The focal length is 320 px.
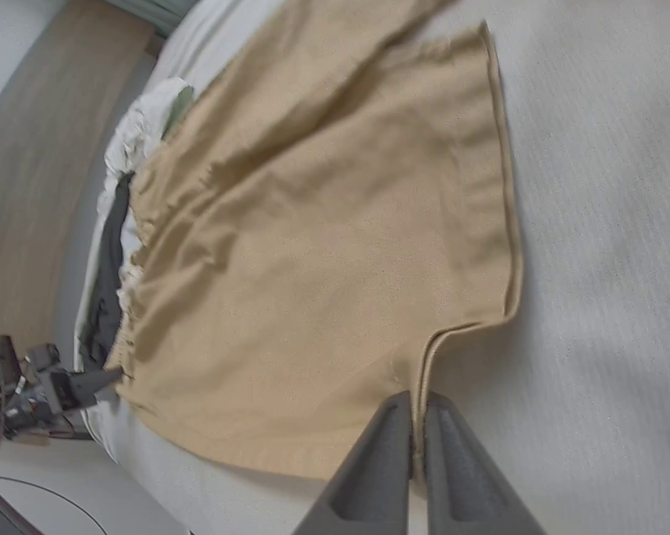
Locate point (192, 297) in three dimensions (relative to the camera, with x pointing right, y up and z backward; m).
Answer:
(-0.125, -0.027, -0.282)

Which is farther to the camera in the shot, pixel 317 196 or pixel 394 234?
pixel 317 196

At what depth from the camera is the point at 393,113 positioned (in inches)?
5.85

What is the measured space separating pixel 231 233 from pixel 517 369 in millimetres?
216

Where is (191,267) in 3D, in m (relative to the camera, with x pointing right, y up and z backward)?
(-0.127, -0.002, -0.285)

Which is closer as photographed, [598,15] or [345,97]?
[598,15]

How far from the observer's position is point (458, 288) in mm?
117

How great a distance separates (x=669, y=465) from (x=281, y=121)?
267mm

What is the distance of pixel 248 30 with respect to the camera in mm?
400

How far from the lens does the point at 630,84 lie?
0.078 meters

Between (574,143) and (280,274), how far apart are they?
17.1 cm

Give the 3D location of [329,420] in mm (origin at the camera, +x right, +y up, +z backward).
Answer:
(-5, -72, -149)

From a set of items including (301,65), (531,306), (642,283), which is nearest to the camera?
(642,283)

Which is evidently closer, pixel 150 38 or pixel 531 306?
pixel 531 306

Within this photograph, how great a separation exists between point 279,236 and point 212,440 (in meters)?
0.157

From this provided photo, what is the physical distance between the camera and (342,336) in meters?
0.158

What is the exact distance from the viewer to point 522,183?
111mm

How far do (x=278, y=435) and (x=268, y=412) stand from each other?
17 millimetres

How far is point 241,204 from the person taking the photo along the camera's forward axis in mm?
239

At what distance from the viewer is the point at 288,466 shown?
0.516ft

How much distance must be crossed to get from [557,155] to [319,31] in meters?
0.242

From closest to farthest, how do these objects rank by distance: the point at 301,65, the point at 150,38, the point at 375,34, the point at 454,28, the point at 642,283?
1. the point at 642,283
2. the point at 454,28
3. the point at 375,34
4. the point at 301,65
5. the point at 150,38

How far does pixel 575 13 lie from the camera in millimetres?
93
